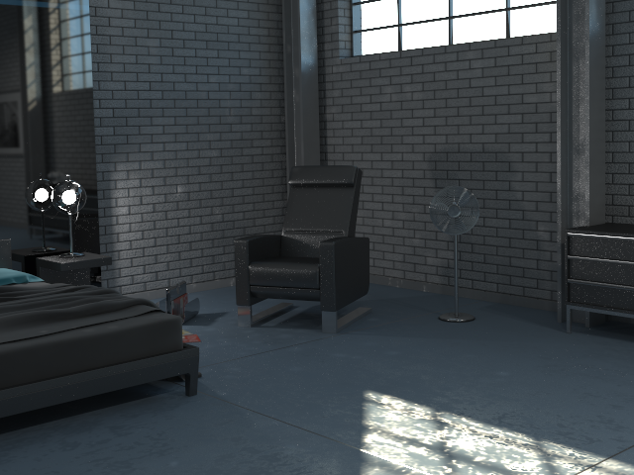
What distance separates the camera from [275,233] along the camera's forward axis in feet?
26.8

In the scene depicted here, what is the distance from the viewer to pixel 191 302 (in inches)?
252

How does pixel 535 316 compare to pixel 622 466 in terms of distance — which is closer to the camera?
pixel 622 466

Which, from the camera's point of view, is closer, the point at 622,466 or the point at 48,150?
the point at 622,466

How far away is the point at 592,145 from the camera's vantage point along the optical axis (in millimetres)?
5881

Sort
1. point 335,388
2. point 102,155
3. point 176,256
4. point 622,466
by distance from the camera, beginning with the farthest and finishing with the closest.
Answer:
point 176,256 → point 102,155 → point 335,388 → point 622,466

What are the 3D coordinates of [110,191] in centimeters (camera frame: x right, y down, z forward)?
(-165, -37, 694)

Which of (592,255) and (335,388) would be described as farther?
(592,255)

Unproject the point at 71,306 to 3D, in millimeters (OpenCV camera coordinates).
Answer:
(-1323, 372, 4694)

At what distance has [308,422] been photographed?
13.7 ft

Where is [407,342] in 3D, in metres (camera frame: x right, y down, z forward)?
(0.57, 0.67, 5.66)

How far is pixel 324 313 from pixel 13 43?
116 inches

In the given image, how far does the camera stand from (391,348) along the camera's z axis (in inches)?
217

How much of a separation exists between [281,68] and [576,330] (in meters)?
3.66

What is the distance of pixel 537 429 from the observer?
13.2 ft

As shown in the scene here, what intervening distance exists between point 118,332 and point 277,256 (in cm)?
238

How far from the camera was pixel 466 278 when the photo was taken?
709 centimetres

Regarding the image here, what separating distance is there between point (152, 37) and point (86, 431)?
13.0ft

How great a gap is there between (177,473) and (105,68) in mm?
4139

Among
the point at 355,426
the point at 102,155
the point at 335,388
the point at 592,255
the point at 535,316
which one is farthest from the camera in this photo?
the point at 102,155

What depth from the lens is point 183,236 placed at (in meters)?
7.46

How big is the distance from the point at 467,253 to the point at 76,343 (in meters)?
3.75

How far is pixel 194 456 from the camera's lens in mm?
3746
